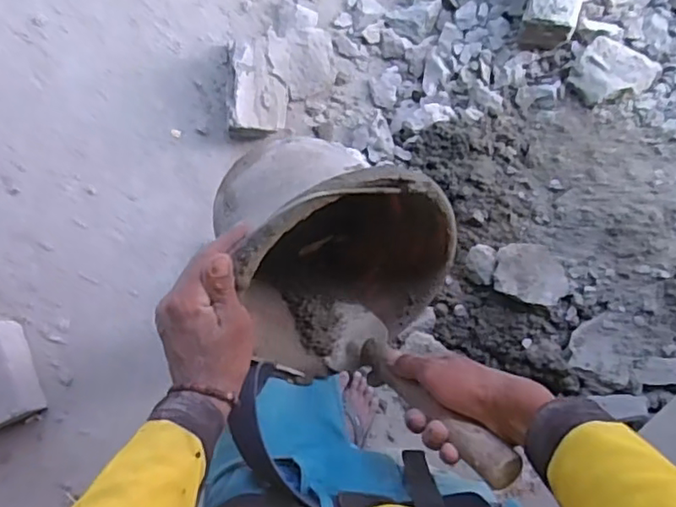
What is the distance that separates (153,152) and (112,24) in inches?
13.11

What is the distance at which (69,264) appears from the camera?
1.332 m

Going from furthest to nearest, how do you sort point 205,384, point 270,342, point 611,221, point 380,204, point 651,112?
point 651,112, point 611,221, point 380,204, point 270,342, point 205,384

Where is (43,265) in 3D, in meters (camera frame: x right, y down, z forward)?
(-0.656, 0.027, 1.323)

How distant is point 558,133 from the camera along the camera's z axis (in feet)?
4.148

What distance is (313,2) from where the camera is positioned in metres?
1.441

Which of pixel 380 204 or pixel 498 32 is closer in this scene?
pixel 380 204

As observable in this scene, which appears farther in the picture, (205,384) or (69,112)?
(69,112)

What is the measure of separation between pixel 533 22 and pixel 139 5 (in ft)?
2.935

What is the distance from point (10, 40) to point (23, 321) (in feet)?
2.174

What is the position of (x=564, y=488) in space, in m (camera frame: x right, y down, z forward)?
(0.155, 0.161, 0.412)

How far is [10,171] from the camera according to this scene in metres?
1.327

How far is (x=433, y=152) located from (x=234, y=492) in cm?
93.7

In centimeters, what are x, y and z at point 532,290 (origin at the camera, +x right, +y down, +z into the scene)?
(38.5, 7.3, 119.1)

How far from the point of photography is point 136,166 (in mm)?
1353

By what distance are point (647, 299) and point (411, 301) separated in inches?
26.65

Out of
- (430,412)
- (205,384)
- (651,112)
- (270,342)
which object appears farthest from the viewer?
(651,112)

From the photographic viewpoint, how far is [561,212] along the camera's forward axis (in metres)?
1.203

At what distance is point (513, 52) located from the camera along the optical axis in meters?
1.331

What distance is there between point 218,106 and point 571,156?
0.797 metres

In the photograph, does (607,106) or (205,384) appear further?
(607,106)

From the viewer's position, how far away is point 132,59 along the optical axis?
1.396 meters

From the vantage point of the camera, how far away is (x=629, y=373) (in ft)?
3.741
